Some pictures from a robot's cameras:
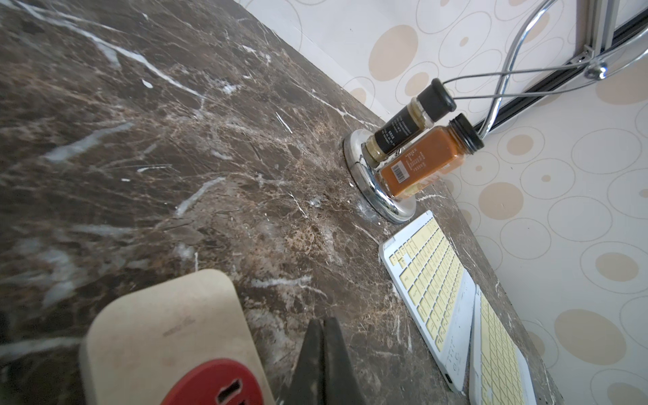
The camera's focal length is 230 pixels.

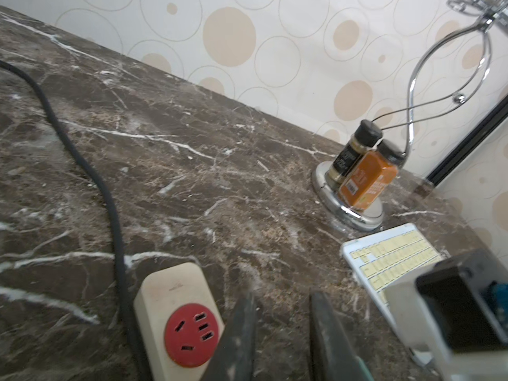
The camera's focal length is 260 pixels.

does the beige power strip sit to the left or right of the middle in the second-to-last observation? left
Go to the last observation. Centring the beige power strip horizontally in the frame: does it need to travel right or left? right
